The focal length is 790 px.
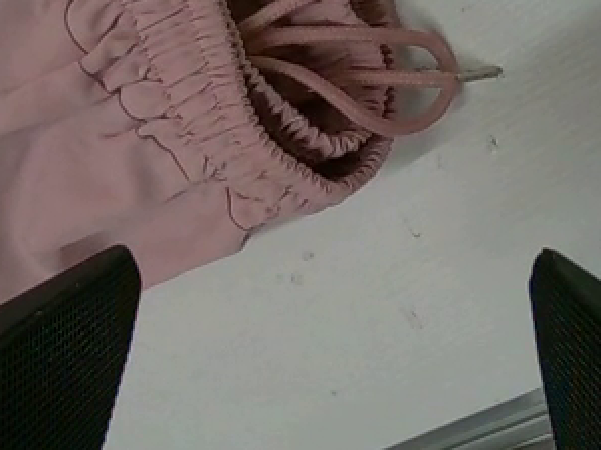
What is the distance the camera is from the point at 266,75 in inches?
9.79

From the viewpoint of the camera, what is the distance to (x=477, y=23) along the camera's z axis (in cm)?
25.0

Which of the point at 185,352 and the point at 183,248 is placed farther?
the point at 185,352

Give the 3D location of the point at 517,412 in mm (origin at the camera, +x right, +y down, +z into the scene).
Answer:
(97, 84, 350)

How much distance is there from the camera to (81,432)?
12.6cm

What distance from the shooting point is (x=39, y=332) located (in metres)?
0.109

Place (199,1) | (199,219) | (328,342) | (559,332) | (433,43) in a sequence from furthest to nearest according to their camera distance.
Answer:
(328,342), (199,219), (433,43), (199,1), (559,332)

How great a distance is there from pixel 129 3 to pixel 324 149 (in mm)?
73

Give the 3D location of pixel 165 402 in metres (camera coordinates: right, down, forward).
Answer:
(-0.071, 0.095, 0.435)

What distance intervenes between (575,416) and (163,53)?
168mm

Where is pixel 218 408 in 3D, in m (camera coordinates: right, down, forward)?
(-0.042, 0.095, 0.422)

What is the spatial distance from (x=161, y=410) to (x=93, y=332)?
0.325 meters

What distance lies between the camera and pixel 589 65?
0.245 m

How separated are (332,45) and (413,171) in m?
0.066

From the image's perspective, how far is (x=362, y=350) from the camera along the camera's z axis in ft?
1.177

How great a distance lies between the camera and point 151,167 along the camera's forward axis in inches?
10.62

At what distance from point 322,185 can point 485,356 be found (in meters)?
0.138

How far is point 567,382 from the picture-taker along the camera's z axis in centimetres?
12.1

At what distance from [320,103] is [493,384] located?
6.34 inches

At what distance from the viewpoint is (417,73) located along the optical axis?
24.9 centimetres

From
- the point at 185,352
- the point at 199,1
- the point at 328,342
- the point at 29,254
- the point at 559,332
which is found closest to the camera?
the point at 559,332

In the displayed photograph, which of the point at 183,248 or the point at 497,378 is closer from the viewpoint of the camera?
the point at 183,248

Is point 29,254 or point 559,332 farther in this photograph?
point 29,254
